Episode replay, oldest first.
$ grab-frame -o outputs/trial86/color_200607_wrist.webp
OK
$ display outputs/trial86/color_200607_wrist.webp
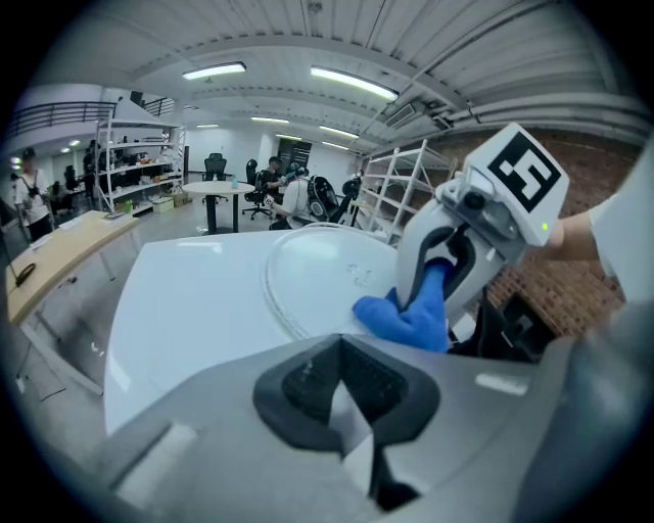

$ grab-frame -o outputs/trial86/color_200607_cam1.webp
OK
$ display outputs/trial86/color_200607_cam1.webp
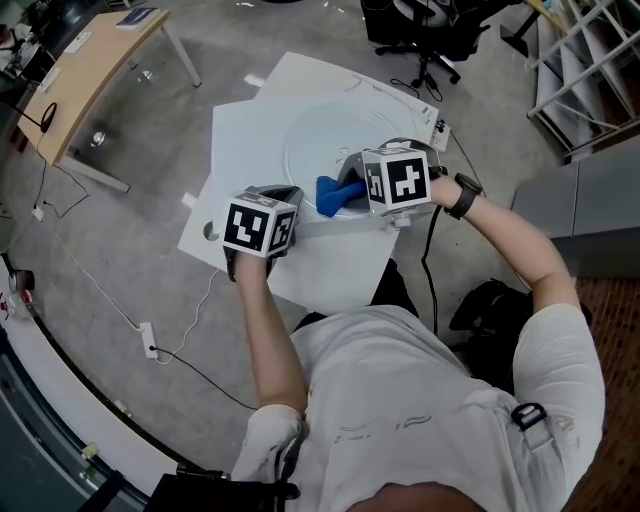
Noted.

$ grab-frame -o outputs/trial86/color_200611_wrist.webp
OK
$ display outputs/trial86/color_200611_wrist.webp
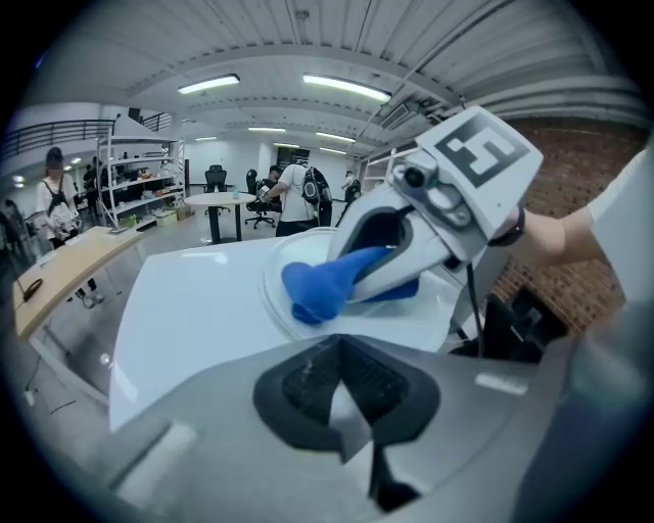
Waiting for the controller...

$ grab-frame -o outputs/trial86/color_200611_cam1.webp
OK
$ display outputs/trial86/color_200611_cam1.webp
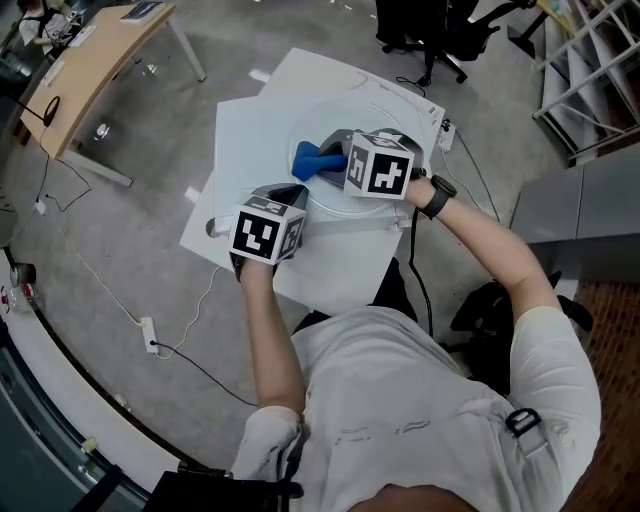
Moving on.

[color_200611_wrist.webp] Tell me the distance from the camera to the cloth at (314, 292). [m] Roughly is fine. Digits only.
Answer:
0.10
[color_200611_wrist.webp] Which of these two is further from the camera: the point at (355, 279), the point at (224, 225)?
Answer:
point at (224, 225)
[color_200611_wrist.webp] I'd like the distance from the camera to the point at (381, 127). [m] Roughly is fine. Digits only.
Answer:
2.64
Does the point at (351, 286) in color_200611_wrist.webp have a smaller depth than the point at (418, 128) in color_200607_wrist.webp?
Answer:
yes
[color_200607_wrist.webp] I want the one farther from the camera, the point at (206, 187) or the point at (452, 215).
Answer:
point at (206, 187)
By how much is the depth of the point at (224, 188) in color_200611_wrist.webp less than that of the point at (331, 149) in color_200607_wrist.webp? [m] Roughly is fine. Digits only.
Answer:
1.70
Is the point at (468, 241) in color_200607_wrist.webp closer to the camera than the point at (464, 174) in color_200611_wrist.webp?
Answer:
no
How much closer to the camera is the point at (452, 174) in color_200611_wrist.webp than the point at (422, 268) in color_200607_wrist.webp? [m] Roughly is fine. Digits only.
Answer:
0.05
